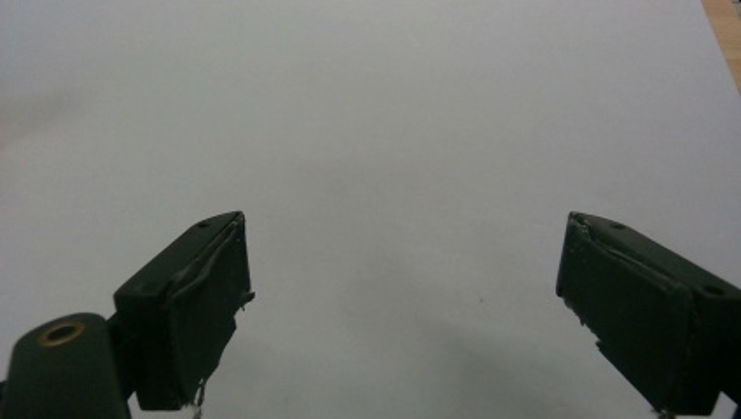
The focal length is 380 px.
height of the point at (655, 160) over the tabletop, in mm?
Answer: 0 millimetres
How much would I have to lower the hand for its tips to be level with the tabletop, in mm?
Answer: 36 millimetres
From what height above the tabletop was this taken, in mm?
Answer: 131 millimetres
